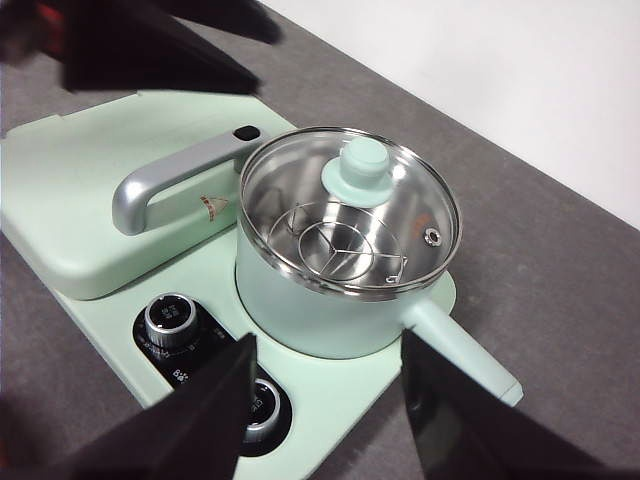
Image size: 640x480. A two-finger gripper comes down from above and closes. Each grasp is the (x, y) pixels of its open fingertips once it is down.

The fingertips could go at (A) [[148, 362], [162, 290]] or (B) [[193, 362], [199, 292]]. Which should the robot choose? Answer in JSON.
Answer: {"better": "A", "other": "slips"}

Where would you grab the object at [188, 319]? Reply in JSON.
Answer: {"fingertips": [[164, 362], [179, 291]]}

